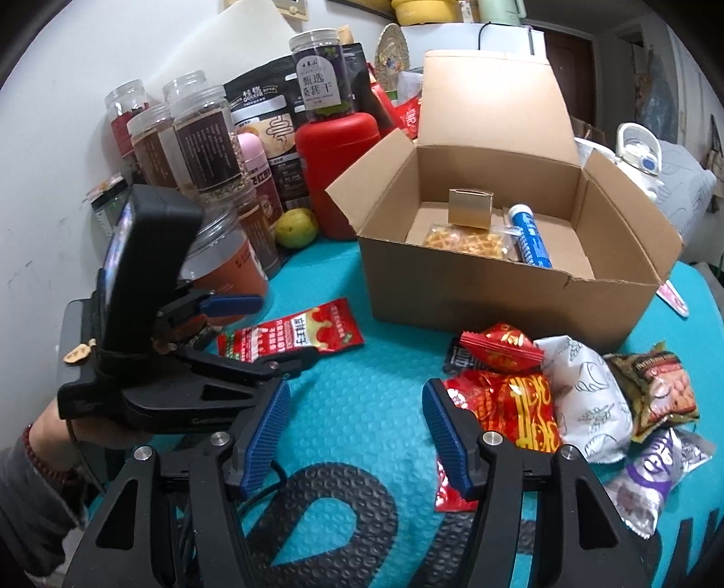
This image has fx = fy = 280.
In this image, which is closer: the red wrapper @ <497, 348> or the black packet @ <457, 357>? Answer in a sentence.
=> Of the black packet @ <457, 357> and the red wrapper @ <497, 348>, the one nearer the lens is the red wrapper.
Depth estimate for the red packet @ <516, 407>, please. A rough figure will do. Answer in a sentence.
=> The distance between the lens and the red packet @ <516, 407> is 13 cm.
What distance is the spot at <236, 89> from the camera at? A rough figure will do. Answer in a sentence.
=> From where the picture was taken, the spot at <236, 89> is about 28 cm away.
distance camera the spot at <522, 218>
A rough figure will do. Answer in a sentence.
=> The spot at <522, 218> lies at roughly 26 cm from the camera.
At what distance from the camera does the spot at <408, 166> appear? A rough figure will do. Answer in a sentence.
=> In camera coordinates, the spot at <408, 166> has a depth of 29 cm.
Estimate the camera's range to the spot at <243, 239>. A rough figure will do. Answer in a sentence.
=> The camera is separated from the spot at <243, 239> by 23 cm.
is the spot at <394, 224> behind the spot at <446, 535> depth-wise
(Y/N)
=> Y
